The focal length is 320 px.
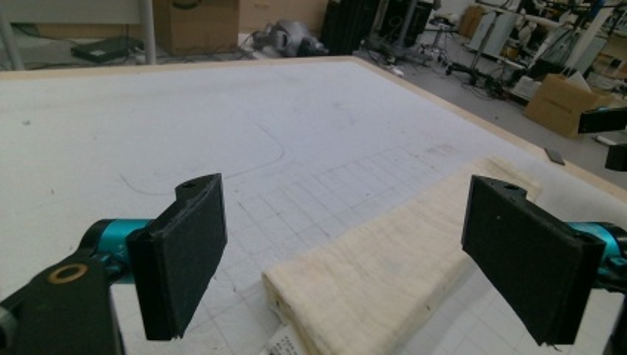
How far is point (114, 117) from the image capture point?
305 mm

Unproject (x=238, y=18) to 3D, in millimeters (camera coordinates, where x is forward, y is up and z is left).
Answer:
(2327, 1153, 535)

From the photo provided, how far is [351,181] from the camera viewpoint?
0.300 m

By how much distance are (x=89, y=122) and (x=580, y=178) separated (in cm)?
60.2

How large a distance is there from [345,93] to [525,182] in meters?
0.264

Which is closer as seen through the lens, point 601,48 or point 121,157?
point 121,157

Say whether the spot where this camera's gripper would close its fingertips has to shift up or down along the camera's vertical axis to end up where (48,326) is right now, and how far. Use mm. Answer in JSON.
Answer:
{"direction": "down", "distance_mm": 17}

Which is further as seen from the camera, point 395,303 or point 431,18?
point 431,18

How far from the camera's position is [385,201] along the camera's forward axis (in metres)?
0.286

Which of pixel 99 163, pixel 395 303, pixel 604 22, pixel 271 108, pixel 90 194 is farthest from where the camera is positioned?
pixel 604 22

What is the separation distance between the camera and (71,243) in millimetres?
189

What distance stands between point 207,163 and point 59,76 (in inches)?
8.88

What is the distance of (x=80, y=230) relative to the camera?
0.648 feet

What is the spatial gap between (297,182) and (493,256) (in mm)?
206

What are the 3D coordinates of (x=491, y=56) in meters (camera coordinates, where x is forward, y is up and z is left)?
(3.615, 1.359, -2.043)

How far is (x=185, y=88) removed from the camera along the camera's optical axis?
38.7cm

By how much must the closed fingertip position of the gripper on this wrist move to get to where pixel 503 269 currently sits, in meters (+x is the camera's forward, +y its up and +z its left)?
(-0.031, -0.017, -0.038)

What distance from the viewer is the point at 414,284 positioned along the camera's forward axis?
0.630ft

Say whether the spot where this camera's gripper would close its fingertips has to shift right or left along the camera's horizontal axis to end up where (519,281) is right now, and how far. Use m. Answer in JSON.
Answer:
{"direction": "right", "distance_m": 0.038}

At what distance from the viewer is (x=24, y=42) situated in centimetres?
180.7

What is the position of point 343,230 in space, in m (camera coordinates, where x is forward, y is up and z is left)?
(0.246, -0.041, -0.024)

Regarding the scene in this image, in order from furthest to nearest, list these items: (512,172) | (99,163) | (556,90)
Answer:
(556,90) → (512,172) → (99,163)

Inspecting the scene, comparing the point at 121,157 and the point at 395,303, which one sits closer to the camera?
the point at 395,303

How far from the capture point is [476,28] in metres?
3.524

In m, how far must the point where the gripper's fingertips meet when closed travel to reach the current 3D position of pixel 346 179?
0.191

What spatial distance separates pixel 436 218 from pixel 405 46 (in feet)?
11.768

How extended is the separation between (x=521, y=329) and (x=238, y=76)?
0.418 meters
